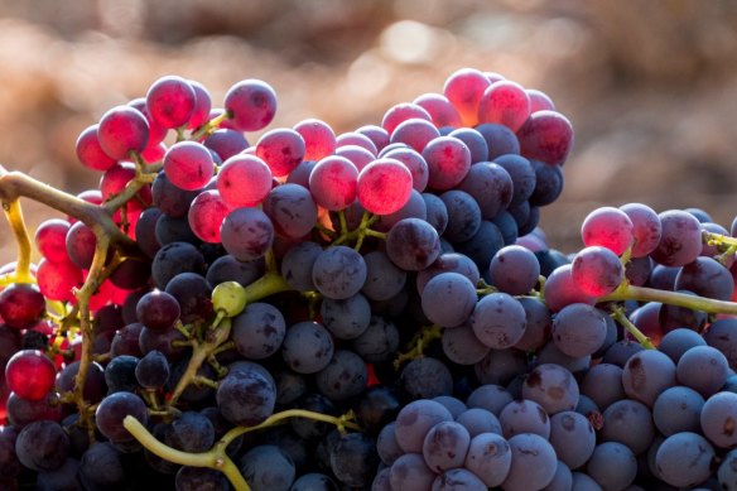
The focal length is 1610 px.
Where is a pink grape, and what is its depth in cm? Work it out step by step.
Location: (466, 92)
Opposite edges: (466, 68), (467, 125)
Size in pixels = √((467 − 466)² + (125 − 68)²) = 57 px
Real size ≈ 1.6 cm
Depth = focal length × real size / size in pixels = 1610 × 1.6 / 57 = 45.2 cm
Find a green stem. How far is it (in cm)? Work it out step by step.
Location: (88, 327)
Opposite edges: (91, 441), (96, 234)
Size in pixels = √((96 − 91)² + (441 − 234)²) = 207 px
Real size ≈ 5.3 cm
Depth = focal length × real size / size in pixels = 1610 × 5.3 / 207 = 41.2 cm
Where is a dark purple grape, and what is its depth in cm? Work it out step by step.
Location: (572, 438)
Opposite edges: (564, 412), (579, 466)
Size in pixels = √((579 − 564)² + (466 − 412)²) = 56 px
Real size ≈ 1.3 cm
Depth = focal length × real size / size in pixels = 1610 × 1.3 / 56 = 37.4 cm
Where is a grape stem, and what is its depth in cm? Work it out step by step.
Location: (226, 439)
Opposite edges: (145, 447), (360, 427)
Size in pixels = √((360 − 145)² + (447 − 427)²) = 216 px
Real size ≈ 5.1 cm
Depth = focal length × real size / size in pixels = 1610 × 5.1 / 216 = 38.0 cm
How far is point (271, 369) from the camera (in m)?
0.40
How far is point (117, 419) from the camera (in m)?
0.38
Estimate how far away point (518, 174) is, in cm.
42.8
